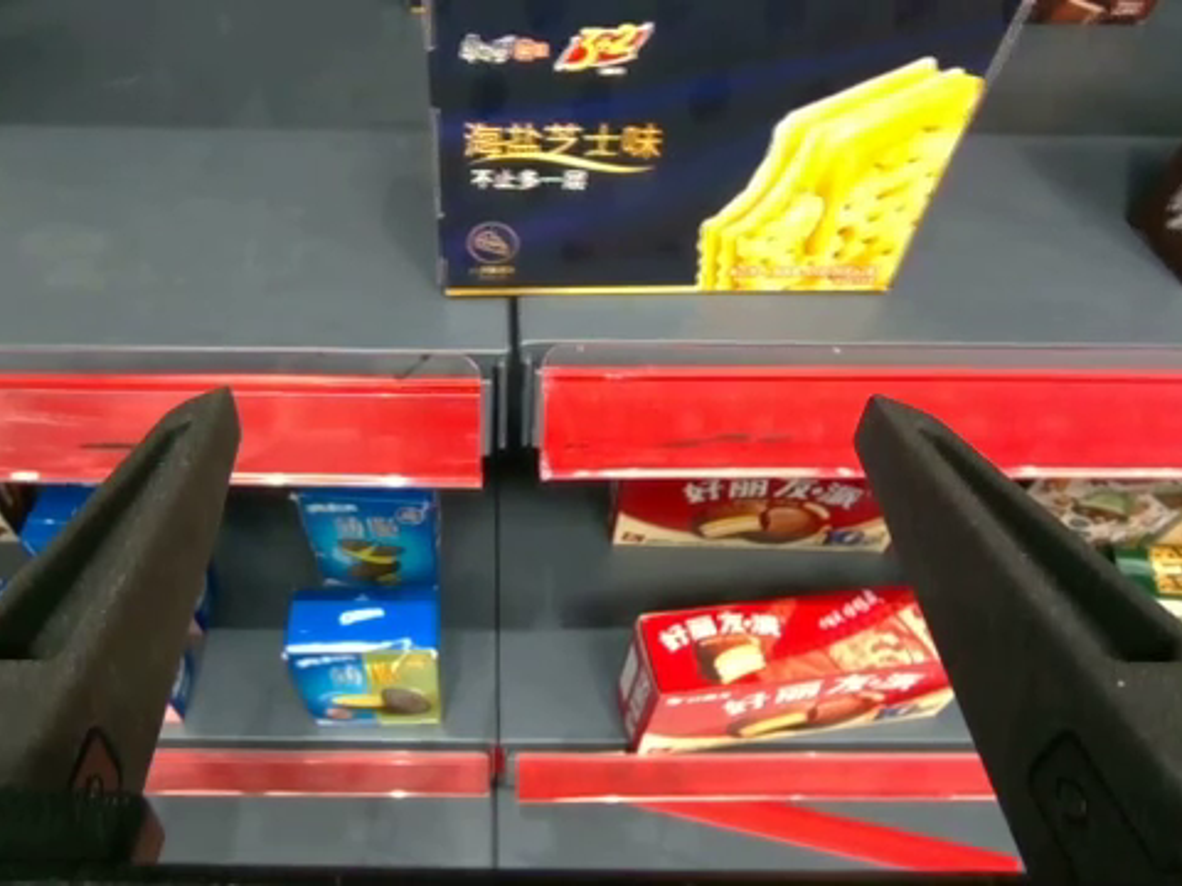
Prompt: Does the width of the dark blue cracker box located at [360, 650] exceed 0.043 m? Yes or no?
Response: yes

